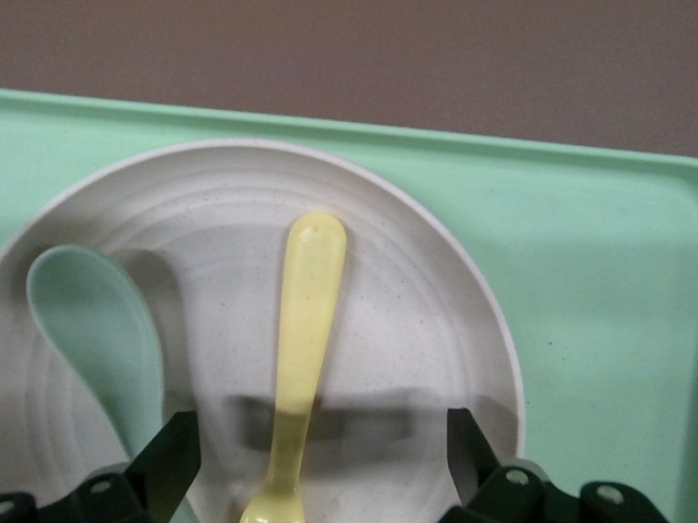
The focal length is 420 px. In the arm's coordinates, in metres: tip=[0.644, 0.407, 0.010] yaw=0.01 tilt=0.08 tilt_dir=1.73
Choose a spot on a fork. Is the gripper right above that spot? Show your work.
Fork: pixel (300, 360)
Spot straight below the gripper: (324, 412)
Gap right in the image ≈ -0.008 m
Gap up in the image ≈ 0.024 m
Image right, in the arm's axes = (cos(yaw), sin(yaw)) = (cos(0.01), sin(0.01)) = (1.000, 0.010)
Image up, in the arm's axes = (-sin(yaw), cos(yaw)) = (-0.010, 1.000)
Move = gap right × image right + gap up × image up = -0.008 × (1.000, 0.010) + 0.024 × (-0.010, 1.000) = (-0.008, 0.024) m
Goal = tip + move = (0.644, 0.407) + (-0.008, 0.024) = (0.636, 0.431) m
Distance to move = √((-0.008)² + 0.024²) = 0.025 m
Lined up (within 0.02 m)? 0.025 ≥ 0.02, so no
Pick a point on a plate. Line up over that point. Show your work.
Plate: pixel (436, 339)
Spot straight below the gripper: (324, 412)
Gap right in the image ≈ 0.045 m
Gap up in the image ≈ 0.029 m
Image right, in the arm's axes = (cos(yaw), sin(yaw)) = (cos(0.01), sin(0.01)) = (1.000, 0.010)
Image up, in the arm's axes = (-sin(yaw), cos(yaw)) = (-0.010, 1.000)
Move = gap right × image right + gap up × image up = 0.045 × (1.000, 0.010) + 0.029 × (-0.010, 1.000) = (0.045, 0.029) m
Goal = tip + move = (0.644, 0.407) + (0.045, 0.029) = (0.689, 0.436) m
Distance to move = √(0.045² + 0.029²) = 0.054 m
Already lined up (within 0.02 m)? 0.054 ≥ 0.02, so no
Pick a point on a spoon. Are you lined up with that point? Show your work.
Spoon: pixel (94, 327)
Spot straight below the gripper: (324, 412)
Gap right in the image ≈ -0.078 m
Gap up in the image ≈ 0.039 m
Image right, in the arm's axes = (cos(yaw), sin(yaw)) = (cos(0.01), sin(0.01)) = (1.000, 0.010)
Image up, in the arm's axes = (-sin(yaw), cos(yaw)) = (-0.010, 1.000)
Move = gap right × image right + gap up × image up = -0.078 × (1.000, 0.010) + 0.039 × (-0.010, 1.000) = (-0.078, 0.038) m
Goal = tip + move = (0.644, 0.407) + (-0.078, 0.038) = (0.566, 0.445) m
Distance to move = √((-0.078)² + 0.038²) = 0.087 m
Lined up (within 0.02 m)? 0.087 ≥ 0.02, so no
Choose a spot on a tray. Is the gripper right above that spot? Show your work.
Tray: pixel (610, 283)
Spot straight below the gripper: (324, 412)
Gap right in the image ≈ 0.117 m
Gap up in the image ≈ 0.050 m
Image right, in the arm's axes = (cos(yaw), sin(yaw)) = (cos(0.01), sin(0.01)) = (1.000, 0.010)
Image up, in the arm's axes = (-sin(yaw), cos(yaw)) = (-0.010, 1.000)
Move = gap right × image right + gap up × image up = 0.117 × (1.000, 0.010) + 0.050 × (-0.010, 1.000) = (0.117, 0.051) m
Goal = tip + move = (0.644, 0.407) + (0.117, 0.051) = (0.761, 0.458) m
Distance to move = √(0.117² + 0.051²) = 0.128 m
Lined up (within 0.02 m)? 0.128 ≥ 0.02, so no
